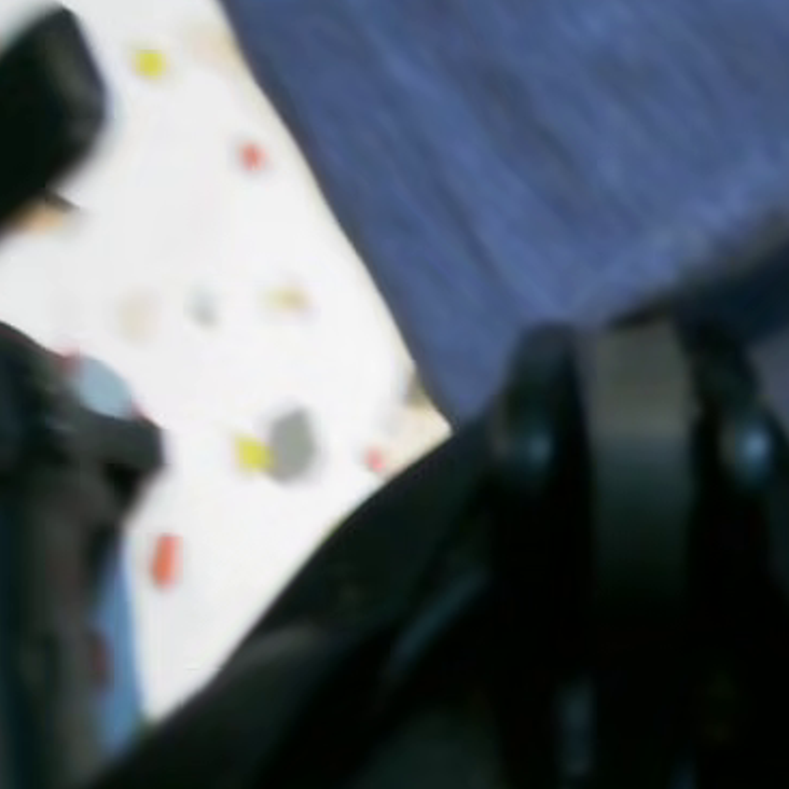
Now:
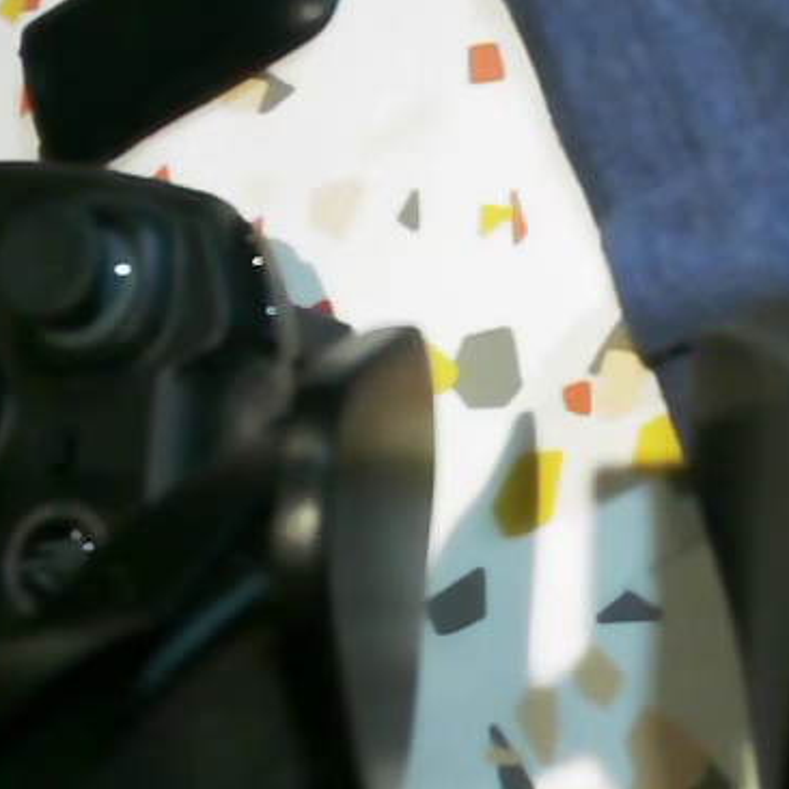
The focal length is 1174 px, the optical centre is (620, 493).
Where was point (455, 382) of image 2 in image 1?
[264, 464]
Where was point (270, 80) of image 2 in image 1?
[66, 207]
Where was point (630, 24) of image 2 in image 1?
[375, 97]
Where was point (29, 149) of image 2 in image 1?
out of view
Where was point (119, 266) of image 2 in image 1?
out of view
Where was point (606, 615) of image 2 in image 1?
hidden
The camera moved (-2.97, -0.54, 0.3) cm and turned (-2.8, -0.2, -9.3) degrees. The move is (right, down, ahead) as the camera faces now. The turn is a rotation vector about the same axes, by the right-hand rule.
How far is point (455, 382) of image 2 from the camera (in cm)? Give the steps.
Match in image 1: (264, 464)
Lens distortion: small
Corrected for the turn = (264, 464) rotated by (2.8, 0.2, 9.3) degrees = (281, 350)
Shift in x = 281 − 455 = -174 px
Pixels from centre = 281 − 620 = -339 px
Depth = (focal length × move right − pixels from centre × move ahead) ÷ shift = (1174 × (-2.97) − (-339) × 0.3) ÷ (-174) = (-3486.78 − (-101.7)) ÷ (-174) = -3385.08 ÷ (-174) = 19.5 cm
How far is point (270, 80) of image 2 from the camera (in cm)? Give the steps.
Match in image 1: (66, 207)
Lens distortion: small
Corrected for the turn = (66, 207) rotated by (2.8, 0.2, 9.3) degrees = (122, 59)
Shift in x = 122 − 270 = -148 px
Pixels from centre = 122 − 620 = -498 px
Depth = (focal length × move right − pixels from centre × move ahead) ÷ shift = (1174 × (-2.97) − (-498) × 0.3) ÷ (-148) = (-3486.78 − (-149.4)) ÷ (-148) = -3337.38 ÷ (-148) = 22.5 cm
